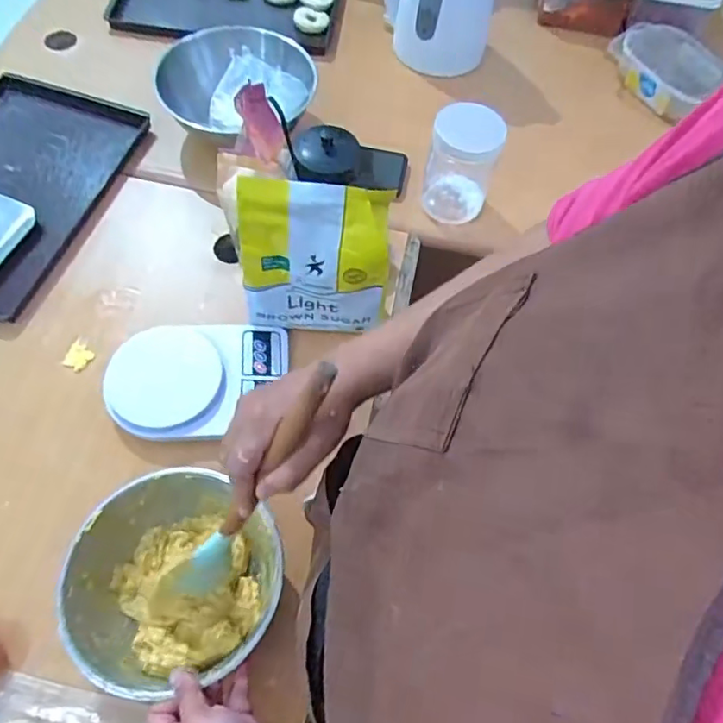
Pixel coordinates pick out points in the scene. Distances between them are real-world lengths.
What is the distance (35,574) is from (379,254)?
476 mm

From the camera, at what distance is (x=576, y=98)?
37.35 inches

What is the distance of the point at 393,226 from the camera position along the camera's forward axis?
2.593ft

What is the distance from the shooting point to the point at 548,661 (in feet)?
0.585

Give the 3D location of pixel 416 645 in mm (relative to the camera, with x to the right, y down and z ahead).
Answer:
(21, 110, 220)

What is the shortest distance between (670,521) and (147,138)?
0.879m

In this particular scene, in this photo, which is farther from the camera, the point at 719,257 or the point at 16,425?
the point at 16,425

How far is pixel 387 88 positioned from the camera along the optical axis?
968mm

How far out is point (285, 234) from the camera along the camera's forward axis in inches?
23.06

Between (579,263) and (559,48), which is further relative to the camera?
(559,48)

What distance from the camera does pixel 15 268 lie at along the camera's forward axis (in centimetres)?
72.6

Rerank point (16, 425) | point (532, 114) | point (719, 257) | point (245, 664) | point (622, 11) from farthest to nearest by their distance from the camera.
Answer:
point (622, 11), point (532, 114), point (16, 425), point (245, 664), point (719, 257)

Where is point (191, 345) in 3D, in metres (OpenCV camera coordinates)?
(-0.193, -0.018, 0.651)

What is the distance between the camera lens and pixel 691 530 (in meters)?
0.168

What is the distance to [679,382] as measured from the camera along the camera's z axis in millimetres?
187

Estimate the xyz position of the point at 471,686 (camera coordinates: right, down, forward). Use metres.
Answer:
(0.037, 0.109, 0.192)

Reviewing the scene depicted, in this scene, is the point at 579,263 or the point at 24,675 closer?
the point at 579,263

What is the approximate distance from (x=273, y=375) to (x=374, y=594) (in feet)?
1.392

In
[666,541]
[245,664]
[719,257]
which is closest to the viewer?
[666,541]

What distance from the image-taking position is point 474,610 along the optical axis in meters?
0.205

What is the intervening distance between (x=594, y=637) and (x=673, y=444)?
0.064 metres

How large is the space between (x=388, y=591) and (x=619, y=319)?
14.8cm

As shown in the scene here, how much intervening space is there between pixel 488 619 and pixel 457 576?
0.067ft
